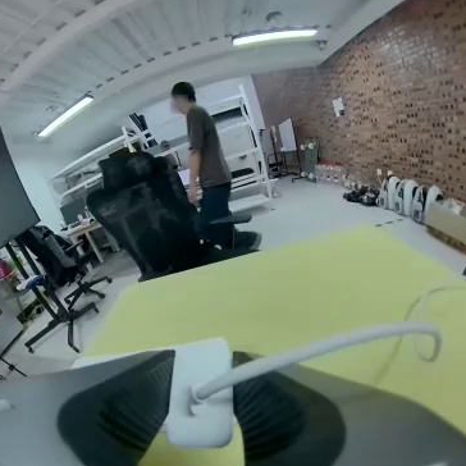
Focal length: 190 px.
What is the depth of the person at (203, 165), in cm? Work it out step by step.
Physical size: about 26.0 cm
Opposite edges: (189, 168), (226, 161)
Apparent size = sqrt((226 - 189)^2 + (168 - 161)^2) = 38 px
Depth = focal length * physical size / apparent size = 190 * 26.0 / 38 = 130.0 cm
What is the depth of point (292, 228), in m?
2.173
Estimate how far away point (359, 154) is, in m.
2.417
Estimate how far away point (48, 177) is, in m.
2.960
